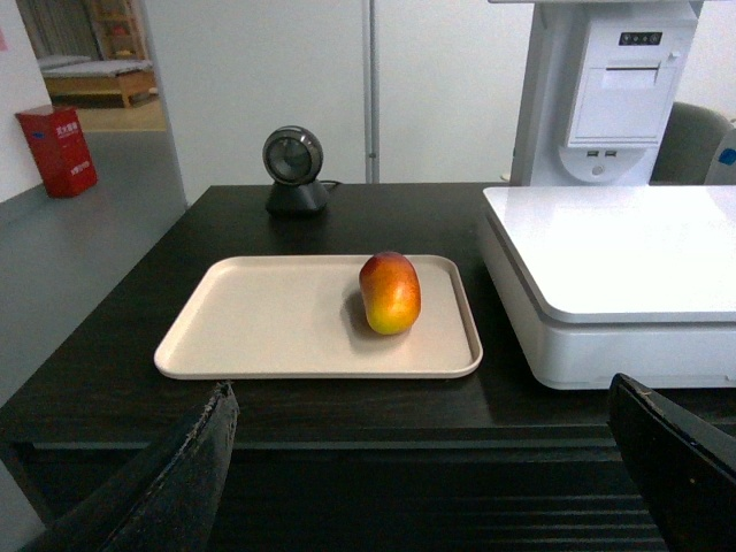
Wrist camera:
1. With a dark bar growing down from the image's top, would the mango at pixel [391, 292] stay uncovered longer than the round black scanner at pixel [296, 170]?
yes
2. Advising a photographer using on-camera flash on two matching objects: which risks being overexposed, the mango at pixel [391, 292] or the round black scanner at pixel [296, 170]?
the mango
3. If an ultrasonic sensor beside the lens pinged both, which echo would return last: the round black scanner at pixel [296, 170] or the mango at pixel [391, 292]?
the round black scanner
